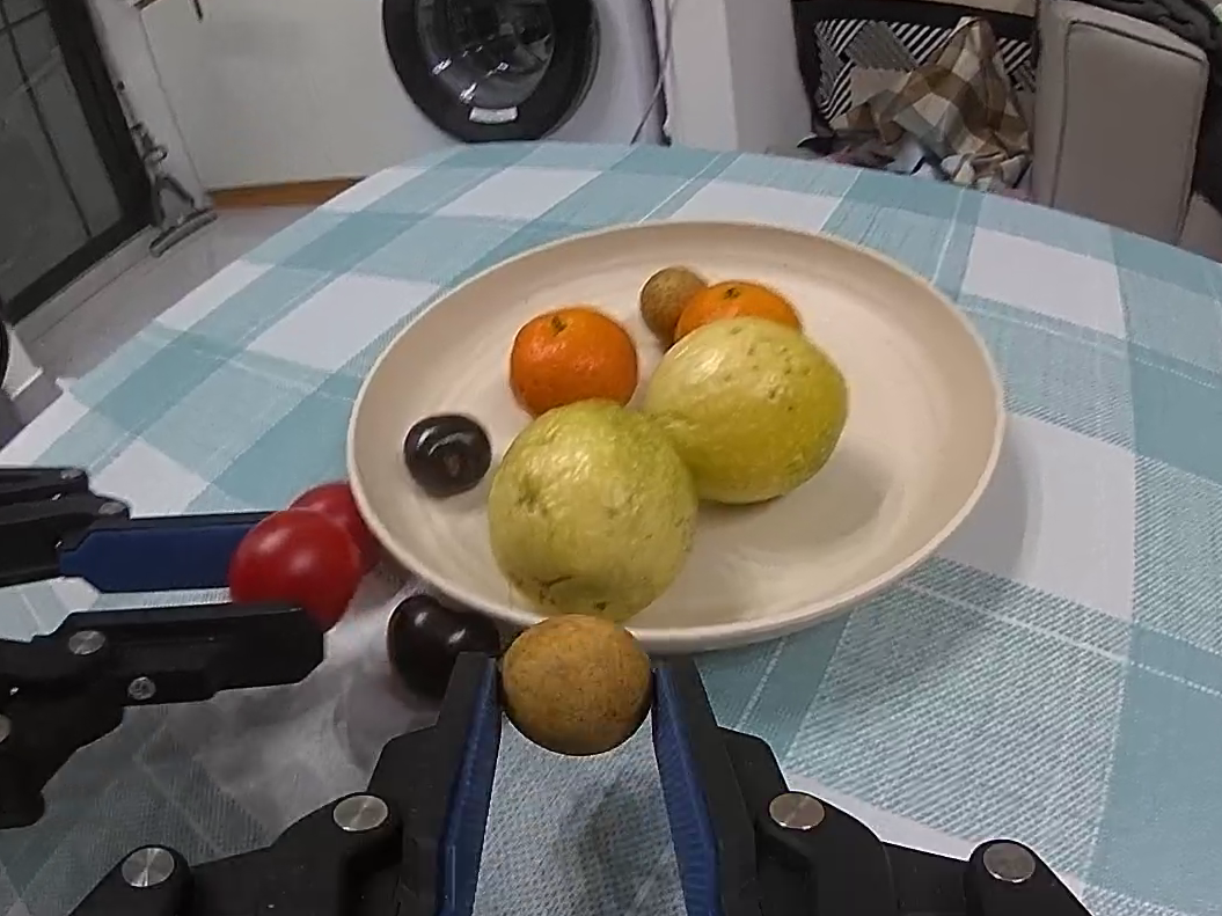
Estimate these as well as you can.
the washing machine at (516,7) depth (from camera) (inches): 46.2
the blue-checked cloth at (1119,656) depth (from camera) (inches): 5.3
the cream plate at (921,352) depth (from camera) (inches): 8.1
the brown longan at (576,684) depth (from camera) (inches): 4.4
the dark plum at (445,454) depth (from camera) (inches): 7.9
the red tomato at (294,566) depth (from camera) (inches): 5.6
